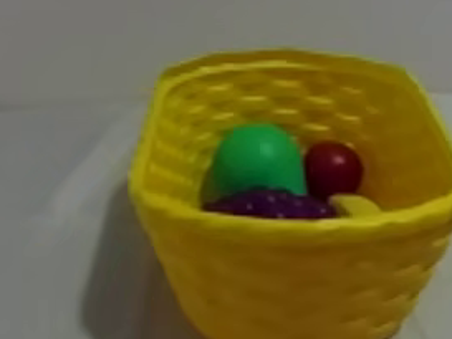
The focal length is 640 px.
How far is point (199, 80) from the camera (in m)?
0.478
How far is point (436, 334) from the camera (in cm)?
38.2
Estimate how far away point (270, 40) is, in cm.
67.7
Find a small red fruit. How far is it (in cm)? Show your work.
Pixel: (333, 169)
Opposite edges: (307, 173), (361, 164)
Apparent size = √((361 − 307)² + (173 − 164)²) = 55 px
Physical size ≈ 4.3 cm
Distance = focal length × physical size ÷ apparent size = 640 × 4.3 ÷ 55 = 50.0 cm
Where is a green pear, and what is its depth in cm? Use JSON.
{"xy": [255, 161], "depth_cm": 45.0}
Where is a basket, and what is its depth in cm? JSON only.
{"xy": [300, 293], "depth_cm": 34.8}
